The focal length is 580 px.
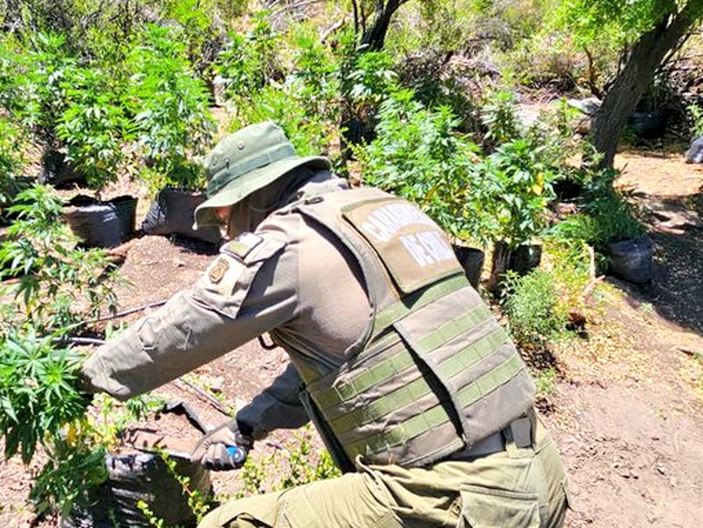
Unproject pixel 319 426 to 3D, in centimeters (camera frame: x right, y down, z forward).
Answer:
(-12, 52, 183)

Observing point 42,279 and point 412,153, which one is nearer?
point 42,279

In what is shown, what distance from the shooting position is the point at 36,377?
66.9 inches

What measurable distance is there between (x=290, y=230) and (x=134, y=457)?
106 cm

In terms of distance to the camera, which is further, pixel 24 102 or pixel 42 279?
pixel 24 102

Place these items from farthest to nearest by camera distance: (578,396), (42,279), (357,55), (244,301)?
(357,55) > (578,396) > (42,279) > (244,301)

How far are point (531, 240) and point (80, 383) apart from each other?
4.94 m

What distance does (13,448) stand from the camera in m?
1.68

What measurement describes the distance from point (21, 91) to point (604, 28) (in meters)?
6.53

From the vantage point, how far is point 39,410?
66.6 inches

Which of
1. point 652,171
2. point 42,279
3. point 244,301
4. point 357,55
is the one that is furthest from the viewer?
point 652,171

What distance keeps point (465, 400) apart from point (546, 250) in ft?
17.6

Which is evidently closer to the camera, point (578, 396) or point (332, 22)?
point (578, 396)

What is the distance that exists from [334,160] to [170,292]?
260 cm

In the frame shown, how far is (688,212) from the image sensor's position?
948 centimetres

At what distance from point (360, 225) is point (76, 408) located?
3.60 ft

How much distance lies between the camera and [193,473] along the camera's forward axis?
2.04 metres

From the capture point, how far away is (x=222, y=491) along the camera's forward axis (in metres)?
2.70

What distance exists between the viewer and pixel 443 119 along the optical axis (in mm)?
5297

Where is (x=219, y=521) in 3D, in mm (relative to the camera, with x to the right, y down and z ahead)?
(-407, 794, 1670)

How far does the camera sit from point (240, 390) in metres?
3.65

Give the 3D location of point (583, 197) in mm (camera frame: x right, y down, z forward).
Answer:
(2752, -781, 8128)

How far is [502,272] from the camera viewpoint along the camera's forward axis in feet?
18.1
